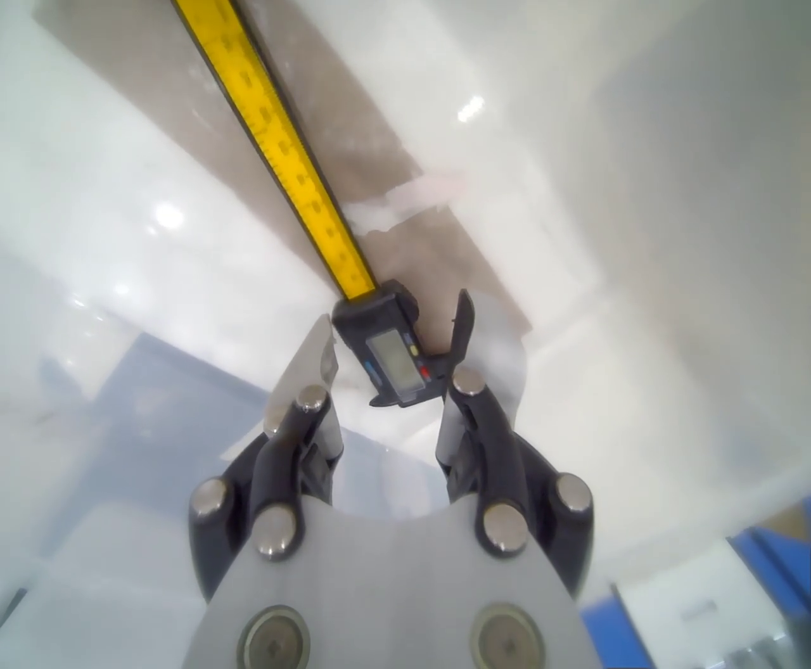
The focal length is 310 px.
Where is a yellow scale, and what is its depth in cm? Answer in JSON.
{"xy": [212, 21], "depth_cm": 7.7}
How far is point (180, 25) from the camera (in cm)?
8.3
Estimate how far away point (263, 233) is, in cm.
12.3
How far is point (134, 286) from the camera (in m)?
0.131
